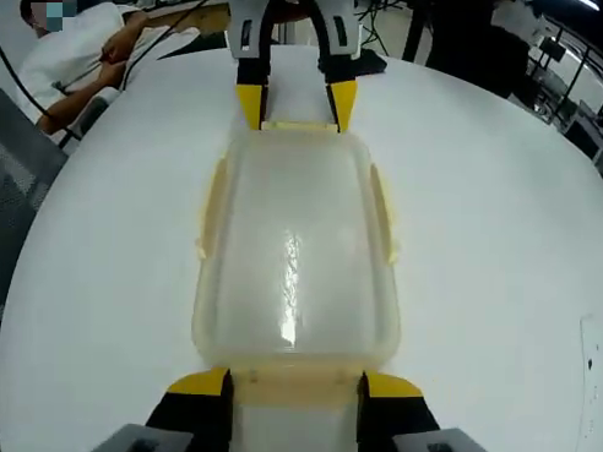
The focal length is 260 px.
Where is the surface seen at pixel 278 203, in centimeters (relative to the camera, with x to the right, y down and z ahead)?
(-1.5, -1.5, 17.6)

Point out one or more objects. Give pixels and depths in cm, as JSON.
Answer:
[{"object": "white bench", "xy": [511, 263], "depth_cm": 16.0}]

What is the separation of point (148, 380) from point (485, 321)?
21.7cm

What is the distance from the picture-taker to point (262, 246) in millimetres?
152

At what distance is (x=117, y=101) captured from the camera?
27.5cm

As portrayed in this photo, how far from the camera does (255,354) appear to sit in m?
0.121

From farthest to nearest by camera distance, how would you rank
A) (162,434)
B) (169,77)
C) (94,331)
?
(169,77) → (94,331) → (162,434)

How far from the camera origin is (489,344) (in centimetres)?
12.6

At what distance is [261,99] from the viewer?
7.31 inches

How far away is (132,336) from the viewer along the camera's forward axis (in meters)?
0.120

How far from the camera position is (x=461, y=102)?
0.305 meters

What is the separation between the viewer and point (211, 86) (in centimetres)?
27.4

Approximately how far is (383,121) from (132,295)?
0.871 feet

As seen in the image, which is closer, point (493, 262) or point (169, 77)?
point (493, 262)

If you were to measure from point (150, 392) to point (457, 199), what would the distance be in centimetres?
26.3

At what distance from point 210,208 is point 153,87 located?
26.4 centimetres

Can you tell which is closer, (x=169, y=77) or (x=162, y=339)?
(x=162, y=339)

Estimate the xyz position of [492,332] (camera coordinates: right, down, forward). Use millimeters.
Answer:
(133, 69, 131)
